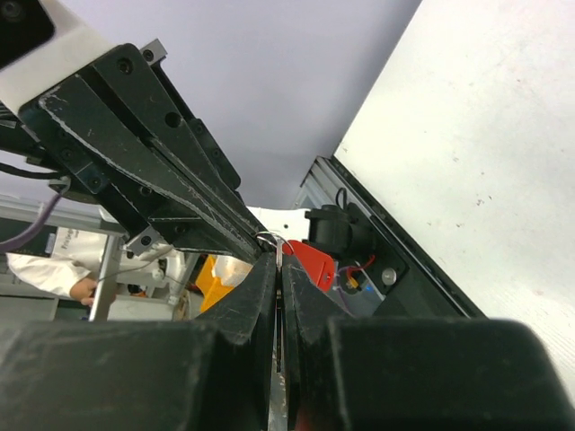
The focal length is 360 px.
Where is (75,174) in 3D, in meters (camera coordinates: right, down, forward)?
(-0.105, -0.020, 0.175)

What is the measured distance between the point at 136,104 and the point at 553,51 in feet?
1.73

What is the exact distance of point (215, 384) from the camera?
0.136 ft

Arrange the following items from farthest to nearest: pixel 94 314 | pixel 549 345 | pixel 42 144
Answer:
pixel 94 314 > pixel 549 345 > pixel 42 144

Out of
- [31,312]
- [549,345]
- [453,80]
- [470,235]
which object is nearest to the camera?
[549,345]

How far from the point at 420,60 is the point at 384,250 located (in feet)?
1.17

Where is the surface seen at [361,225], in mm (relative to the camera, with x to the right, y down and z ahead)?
(138, 21, 646)

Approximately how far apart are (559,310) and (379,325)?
471mm

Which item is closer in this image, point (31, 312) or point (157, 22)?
point (157, 22)

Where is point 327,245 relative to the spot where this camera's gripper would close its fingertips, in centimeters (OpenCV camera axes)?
(6.7, 2.9, 39.4)

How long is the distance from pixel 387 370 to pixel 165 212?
176mm

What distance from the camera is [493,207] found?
476 mm

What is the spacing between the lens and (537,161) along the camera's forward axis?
1.441 feet

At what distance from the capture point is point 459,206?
0.52 meters

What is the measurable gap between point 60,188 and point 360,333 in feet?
1.06

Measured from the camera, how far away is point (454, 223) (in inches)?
20.50

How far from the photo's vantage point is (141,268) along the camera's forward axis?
145.6 cm

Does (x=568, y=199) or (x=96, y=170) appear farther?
(x=568, y=199)

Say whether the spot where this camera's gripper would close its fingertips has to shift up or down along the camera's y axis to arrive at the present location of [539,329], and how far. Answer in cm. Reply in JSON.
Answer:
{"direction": "down", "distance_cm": 11.3}

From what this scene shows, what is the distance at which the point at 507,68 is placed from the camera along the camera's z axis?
50.0cm

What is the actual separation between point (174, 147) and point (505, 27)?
0.57 metres

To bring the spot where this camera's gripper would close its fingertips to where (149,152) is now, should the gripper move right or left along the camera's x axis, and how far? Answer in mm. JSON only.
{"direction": "left", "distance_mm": 60}

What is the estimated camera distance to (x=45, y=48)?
0.541ft

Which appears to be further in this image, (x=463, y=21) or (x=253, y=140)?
(x=253, y=140)

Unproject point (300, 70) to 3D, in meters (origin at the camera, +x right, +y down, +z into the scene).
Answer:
(0.030, -0.294, 0.721)

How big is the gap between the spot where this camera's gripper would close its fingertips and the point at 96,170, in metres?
0.11

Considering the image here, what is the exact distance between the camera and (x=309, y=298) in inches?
3.68
